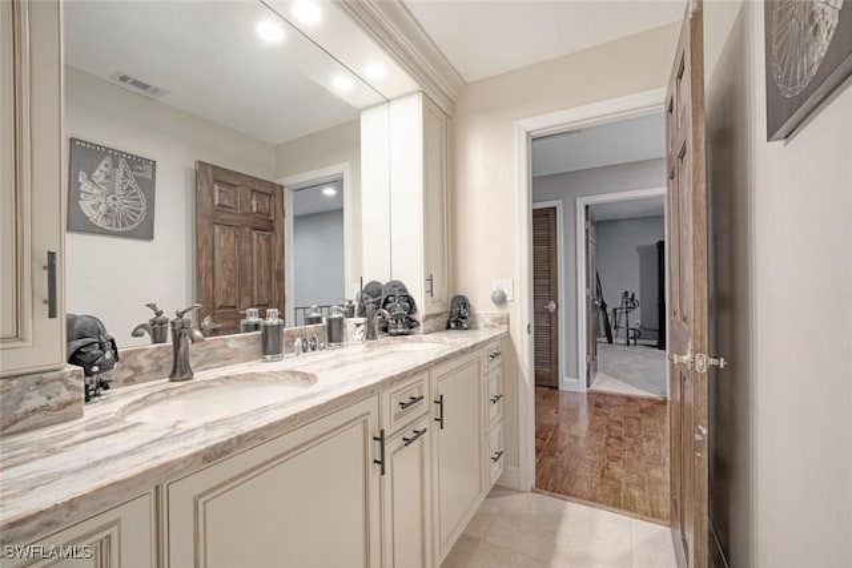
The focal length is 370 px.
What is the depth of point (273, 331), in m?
1.417
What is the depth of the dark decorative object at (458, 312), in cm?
236.9
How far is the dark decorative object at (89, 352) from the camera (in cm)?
90.1
